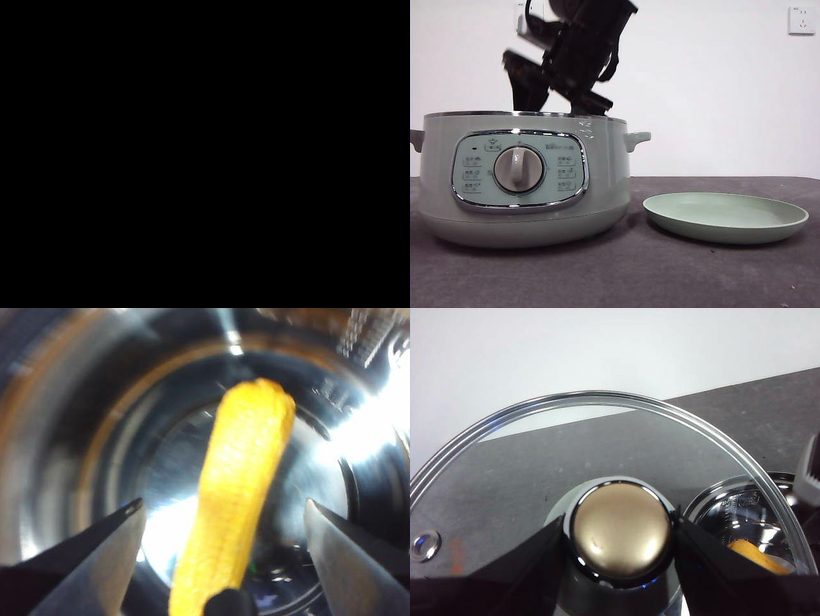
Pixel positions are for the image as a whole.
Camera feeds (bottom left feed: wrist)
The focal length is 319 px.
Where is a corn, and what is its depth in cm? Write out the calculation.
Position in the image: (233, 516)
Edge pixels: (199, 492), (262, 508)
Apparent span = √((262 − 199)² + (508 − 492)²) = 65 px
True span ≈ 3.2 cm
Depth = focal length × true span ÷ apparent span = 319 × 3.2 ÷ 65 = 15.7 cm
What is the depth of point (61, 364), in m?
0.17
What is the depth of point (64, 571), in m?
0.08
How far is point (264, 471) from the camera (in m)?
0.15
